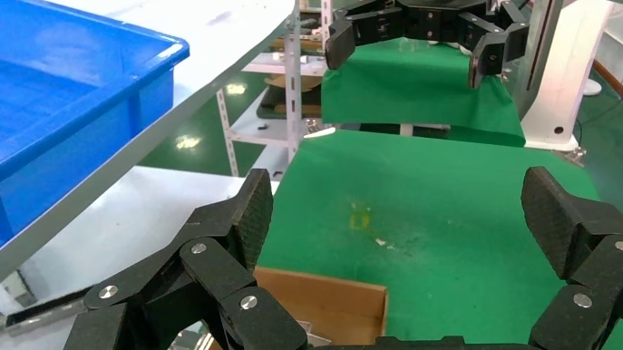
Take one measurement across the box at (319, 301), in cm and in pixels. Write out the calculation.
Physical size ~ 7.0 cm
Endpoints: (314, 333), (323, 277)
Apparent size = sqrt((323 - 314)**2 + (333 - 277)**2) = 57 px
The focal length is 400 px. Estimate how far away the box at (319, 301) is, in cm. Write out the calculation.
Depth = focal length * physical size / apparent size = 400 * 7.0 / 57 = 49.1 cm
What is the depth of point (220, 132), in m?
2.408
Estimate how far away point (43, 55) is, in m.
0.382
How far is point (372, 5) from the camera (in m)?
0.334
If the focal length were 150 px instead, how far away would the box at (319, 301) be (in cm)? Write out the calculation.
Depth = focal length * physical size / apparent size = 150 * 7.0 / 57 = 18.4 cm
